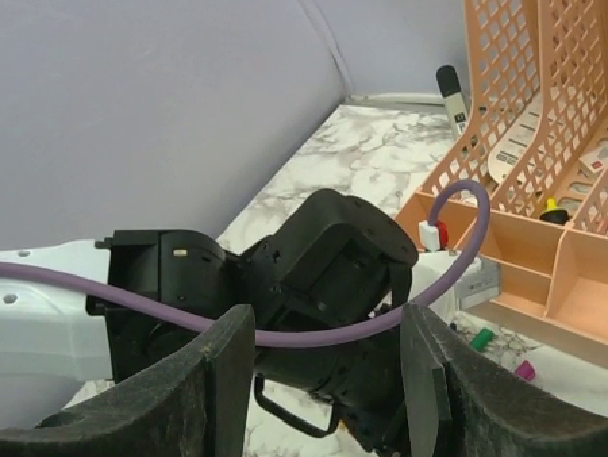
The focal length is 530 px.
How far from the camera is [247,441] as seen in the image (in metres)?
0.537

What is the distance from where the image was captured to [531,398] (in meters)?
0.077

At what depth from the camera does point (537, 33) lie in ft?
1.947

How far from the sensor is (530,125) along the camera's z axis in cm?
59.5

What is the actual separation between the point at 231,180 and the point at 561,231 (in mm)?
549

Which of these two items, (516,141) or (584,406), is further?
(516,141)

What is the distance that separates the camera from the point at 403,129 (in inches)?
30.52

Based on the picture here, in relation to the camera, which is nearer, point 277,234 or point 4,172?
point 277,234

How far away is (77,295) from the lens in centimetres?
26.8

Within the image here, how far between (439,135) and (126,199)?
44.0 cm

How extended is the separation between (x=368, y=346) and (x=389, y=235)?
0.080 meters

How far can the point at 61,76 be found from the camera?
0.675m

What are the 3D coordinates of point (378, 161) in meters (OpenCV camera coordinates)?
(0.107, -0.094, 0.753)

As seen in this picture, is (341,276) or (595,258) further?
(595,258)

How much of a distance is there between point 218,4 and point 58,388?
1.912ft

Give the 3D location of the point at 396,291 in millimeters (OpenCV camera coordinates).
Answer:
(52, 35, 294)

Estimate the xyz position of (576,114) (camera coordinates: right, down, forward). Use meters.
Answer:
(0.288, -0.121, 0.541)

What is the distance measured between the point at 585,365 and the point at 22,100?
665 mm

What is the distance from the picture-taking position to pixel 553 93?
1.702 feet

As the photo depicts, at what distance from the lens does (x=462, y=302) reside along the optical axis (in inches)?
13.57

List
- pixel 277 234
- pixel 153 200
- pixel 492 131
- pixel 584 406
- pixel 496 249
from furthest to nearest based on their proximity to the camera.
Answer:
1. pixel 153 200
2. pixel 492 131
3. pixel 496 249
4. pixel 584 406
5. pixel 277 234

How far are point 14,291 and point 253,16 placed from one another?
0.648 m

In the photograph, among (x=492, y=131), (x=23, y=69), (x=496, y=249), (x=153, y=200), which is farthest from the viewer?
(x=153, y=200)
